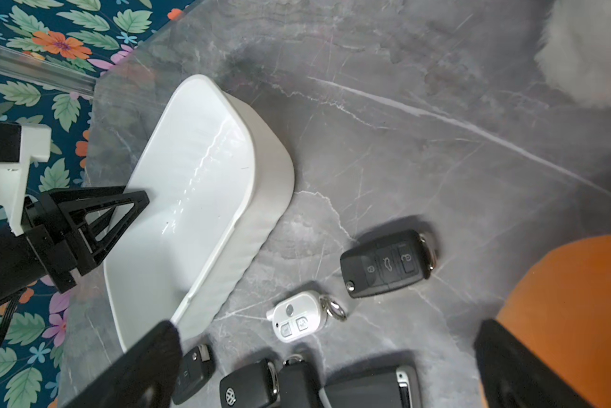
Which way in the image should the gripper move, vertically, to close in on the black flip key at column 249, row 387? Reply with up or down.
down
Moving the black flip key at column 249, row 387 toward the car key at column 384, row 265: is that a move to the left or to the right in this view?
right
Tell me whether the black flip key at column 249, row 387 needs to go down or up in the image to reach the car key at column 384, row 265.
up
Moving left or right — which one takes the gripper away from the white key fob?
right
